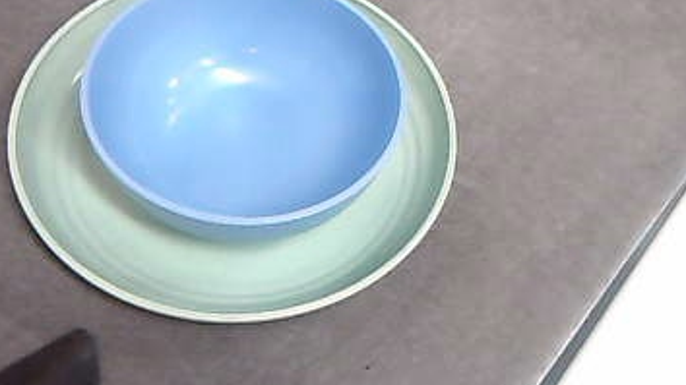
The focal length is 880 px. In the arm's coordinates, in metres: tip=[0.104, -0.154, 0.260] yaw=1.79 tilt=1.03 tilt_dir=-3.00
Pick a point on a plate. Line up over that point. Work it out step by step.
Plate: at (415, 186)
Where the gripper would land: below the picture
Error right in the picture: about 0.023 m
Error up in the picture: about 0.190 m
Picture right, in the arm's axes = (cos(yaw), sin(yaw)) = (cos(1.79), sin(1.79)) = (-0.217, 0.976)
Picture up, in the arm's axes = (-sin(yaw), cos(yaw)) = (-0.976, -0.217)
Move = error right * picture right + error up * picture up = 0.023 * (-0.217, 0.976) + 0.190 * (-0.976, -0.217) = (-0.190, -0.019) m
Goal = tip + move = (0.104, -0.154) + (-0.190, -0.019) = (-0.086, -0.173) m
Length of the move = sqrt((-0.190)^2 + (-0.019)^2) = 0.191 m
Already lined up (within 0.02 m)? 0.191 >= 0.02, so no
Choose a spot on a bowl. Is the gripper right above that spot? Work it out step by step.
Bowl: at (239, 99)
Where the gripper would land: below the picture
Error right in the picture: about -0.066 m
Error up in the picture: about 0.233 m
Picture right, in the arm's axes = (cos(yaw), sin(yaw)) = (cos(1.79), sin(1.79)) = (-0.217, 0.976)
Picture up, in the arm's axes = (-sin(yaw), cos(yaw)) = (-0.976, -0.217)
Move = error right * picture right + error up * picture up = -0.066 * (-0.217, 0.976) + 0.233 * (-0.976, -0.217) = (-0.213, -0.115) m
Goal = tip + move = (0.104, -0.154) + (-0.213, -0.115) = (-0.109, -0.269) m
Length of the move = sqrt((-0.213)^2 + (-0.115)^2) = 0.242 m
Lined up (within 0.02 m)? 0.242 >= 0.02, so no
